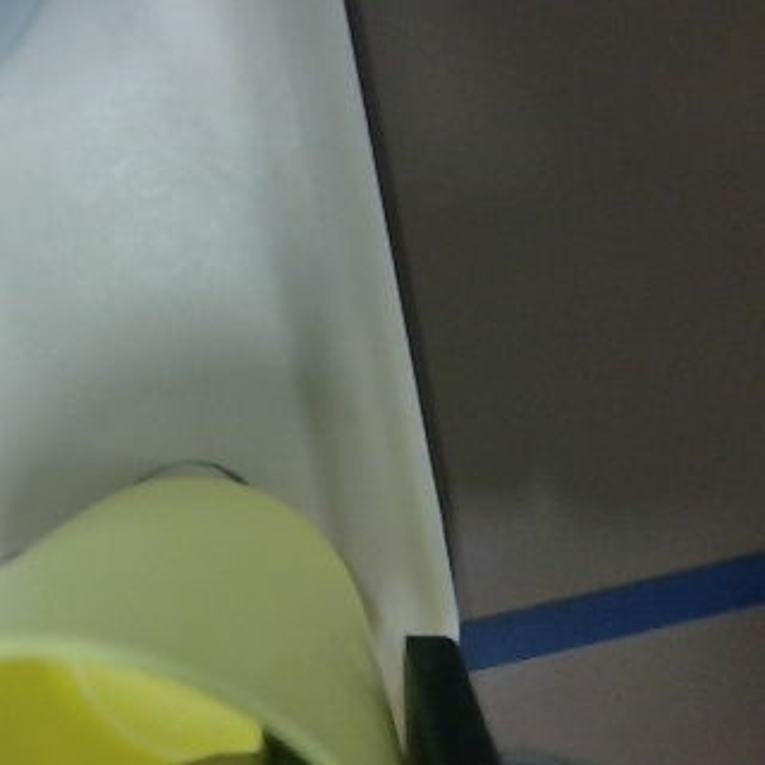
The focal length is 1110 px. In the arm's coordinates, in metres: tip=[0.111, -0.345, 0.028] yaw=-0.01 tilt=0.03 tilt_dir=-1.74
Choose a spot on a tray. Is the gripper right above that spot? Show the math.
Tray: at (101, 328)
Spot straight below the gripper: (358, 692)
Gap right in the picture ~ -0.041 m
Gap up in the picture ~ 0.051 m
Picture right, in the arm's axes = (cos(yaw), sin(yaw)) = (cos(-0.01), sin(-0.01)) = (1.000, -0.010)
Picture up, in the arm's axes = (-sin(yaw), cos(yaw)) = (0.010, 1.000)
Move = gap right * picture right + gap up * picture up = -0.041 * (1.000, -0.010) + 0.051 * (0.010, 1.000) = (-0.040, 0.051) m
New position = tip + move = (0.111, -0.345) + (-0.040, 0.051) = (0.071, -0.294) m
Length of the move = sqrt((-0.040)**2 + 0.051**2) = 0.065 m
Lined up (within 0.02 m)? 0.065 >= 0.02, so no
